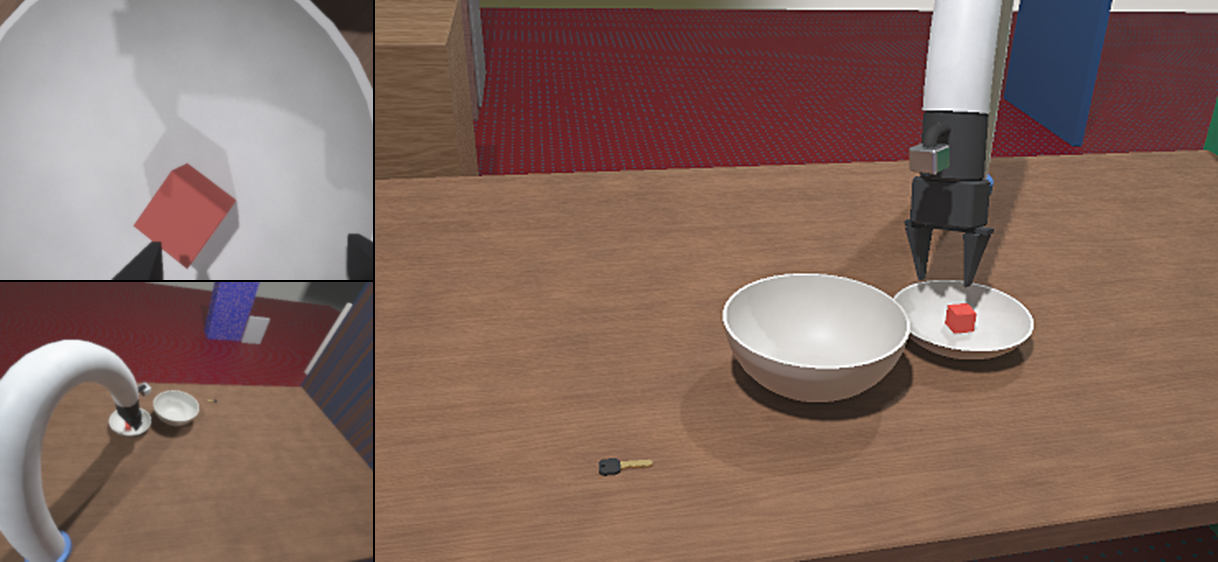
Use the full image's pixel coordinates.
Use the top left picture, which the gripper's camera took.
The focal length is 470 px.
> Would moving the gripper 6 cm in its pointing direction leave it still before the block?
No.
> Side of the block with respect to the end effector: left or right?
left
